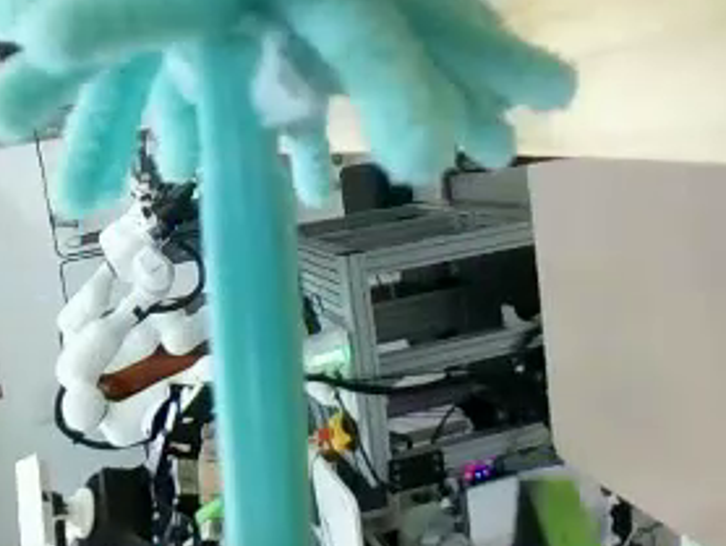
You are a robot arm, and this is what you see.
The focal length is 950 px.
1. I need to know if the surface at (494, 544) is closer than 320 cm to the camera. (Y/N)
Y
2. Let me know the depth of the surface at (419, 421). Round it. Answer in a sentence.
Along the camera's viewing axis, the surface at (419, 421) is 268 cm out.
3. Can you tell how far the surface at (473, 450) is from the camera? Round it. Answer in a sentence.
Seen from the camera, the surface at (473, 450) lies at a depth of 251 cm.
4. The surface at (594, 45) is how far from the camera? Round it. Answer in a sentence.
The camera sees the surface at (594, 45) at a depth of 25 cm.
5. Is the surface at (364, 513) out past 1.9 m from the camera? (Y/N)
Y
